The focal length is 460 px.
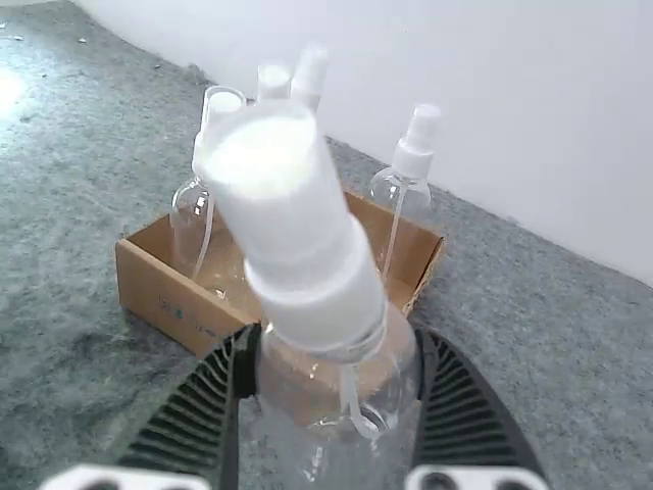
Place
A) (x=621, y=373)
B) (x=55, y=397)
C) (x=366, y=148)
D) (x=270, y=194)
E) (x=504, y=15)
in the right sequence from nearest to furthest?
(x=270, y=194) < (x=55, y=397) < (x=621, y=373) < (x=504, y=15) < (x=366, y=148)

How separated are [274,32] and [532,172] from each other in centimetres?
31.6

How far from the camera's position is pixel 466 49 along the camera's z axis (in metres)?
0.433

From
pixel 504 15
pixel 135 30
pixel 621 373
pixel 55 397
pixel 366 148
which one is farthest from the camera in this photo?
pixel 135 30

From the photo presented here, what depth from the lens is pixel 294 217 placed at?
7.2 centimetres

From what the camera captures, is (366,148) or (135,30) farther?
(135,30)

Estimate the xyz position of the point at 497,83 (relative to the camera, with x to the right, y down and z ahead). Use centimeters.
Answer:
(15.2, -15.3, 43.4)

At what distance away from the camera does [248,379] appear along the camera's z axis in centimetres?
11.6

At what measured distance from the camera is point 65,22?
0.614 meters

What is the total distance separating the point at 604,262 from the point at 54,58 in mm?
646

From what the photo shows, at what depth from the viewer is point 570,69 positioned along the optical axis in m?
0.401

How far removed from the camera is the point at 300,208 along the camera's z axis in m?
0.072

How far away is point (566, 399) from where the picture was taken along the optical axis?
32.0 cm

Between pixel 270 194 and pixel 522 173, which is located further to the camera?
pixel 522 173

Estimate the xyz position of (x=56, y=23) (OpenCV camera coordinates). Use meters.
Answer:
(-0.372, -0.296, 0.610)

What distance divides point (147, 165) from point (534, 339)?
35.7 centimetres

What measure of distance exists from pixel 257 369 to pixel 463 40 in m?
0.409

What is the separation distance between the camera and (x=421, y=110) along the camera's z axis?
0.267 metres

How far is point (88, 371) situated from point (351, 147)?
14.67 inches

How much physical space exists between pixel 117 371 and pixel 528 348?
28.3cm

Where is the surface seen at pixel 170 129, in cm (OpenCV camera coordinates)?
(-16.9, -11.9, 47.1)

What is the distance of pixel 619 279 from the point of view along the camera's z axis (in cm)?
45.5

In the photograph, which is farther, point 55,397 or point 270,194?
point 55,397
